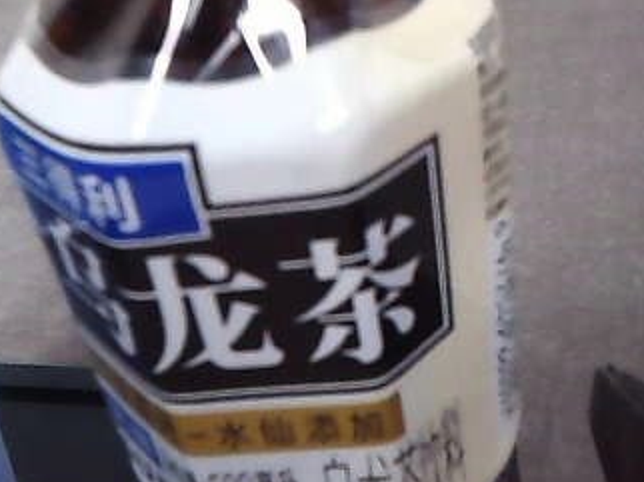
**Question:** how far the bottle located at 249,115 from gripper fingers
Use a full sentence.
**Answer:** The bottle located at 249,115 sits 5.0 centimetres from the gripper's fingertips.

